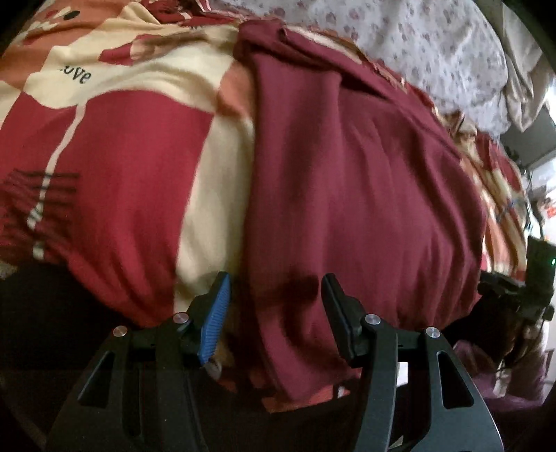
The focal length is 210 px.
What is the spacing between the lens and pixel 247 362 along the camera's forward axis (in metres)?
0.117

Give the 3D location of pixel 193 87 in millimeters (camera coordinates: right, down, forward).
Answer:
(-66, -114, 138)

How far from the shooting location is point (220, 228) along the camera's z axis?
124mm

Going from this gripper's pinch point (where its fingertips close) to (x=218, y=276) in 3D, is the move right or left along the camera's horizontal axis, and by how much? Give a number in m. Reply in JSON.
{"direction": "left", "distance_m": 0.030}

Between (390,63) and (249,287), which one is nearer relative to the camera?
(249,287)

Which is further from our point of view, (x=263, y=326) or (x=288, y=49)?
(x=288, y=49)

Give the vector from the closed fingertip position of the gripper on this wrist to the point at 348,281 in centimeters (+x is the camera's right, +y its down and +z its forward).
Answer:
(5.2, 0.3, 1.1)

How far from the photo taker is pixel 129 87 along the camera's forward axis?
4.60 inches

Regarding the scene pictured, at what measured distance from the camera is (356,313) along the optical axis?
0.082 meters

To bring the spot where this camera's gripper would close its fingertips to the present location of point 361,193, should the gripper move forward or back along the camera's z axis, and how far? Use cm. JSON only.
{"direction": "forward", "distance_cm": 3.0}

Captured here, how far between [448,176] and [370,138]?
125mm

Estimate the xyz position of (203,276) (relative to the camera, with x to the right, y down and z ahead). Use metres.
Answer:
(-0.041, 0.028, 0.115)

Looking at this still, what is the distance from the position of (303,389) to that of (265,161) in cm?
16.1

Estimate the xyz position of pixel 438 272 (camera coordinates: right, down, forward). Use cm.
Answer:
(16.5, 4.5, 16.8)

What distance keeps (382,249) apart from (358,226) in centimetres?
2.8

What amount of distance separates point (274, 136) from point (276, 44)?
14.2cm

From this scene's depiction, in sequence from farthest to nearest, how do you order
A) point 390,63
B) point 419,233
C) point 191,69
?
1. point 390,63
2. point 419,233
3. point 191,69

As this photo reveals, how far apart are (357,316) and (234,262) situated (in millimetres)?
75

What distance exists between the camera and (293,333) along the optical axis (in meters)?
0.122

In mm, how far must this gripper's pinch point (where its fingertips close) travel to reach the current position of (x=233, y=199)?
59

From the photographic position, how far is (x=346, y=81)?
20.1 centimetres

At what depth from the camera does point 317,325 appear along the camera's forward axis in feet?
0.414

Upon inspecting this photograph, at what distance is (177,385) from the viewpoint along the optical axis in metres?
0.045

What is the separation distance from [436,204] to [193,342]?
0.822 ft

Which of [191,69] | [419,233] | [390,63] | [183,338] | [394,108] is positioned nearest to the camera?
[183,338]

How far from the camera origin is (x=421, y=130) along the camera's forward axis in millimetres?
198

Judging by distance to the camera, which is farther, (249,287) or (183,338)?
(249,287)
